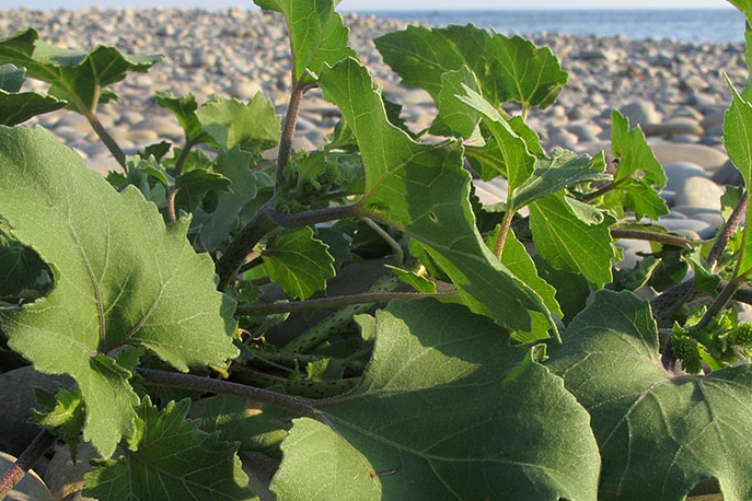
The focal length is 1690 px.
Input: The plant stem at pixel (345, 301) is how far from the camera? Answer in a sentence.
Output: I'd say 57.0 centimetres.
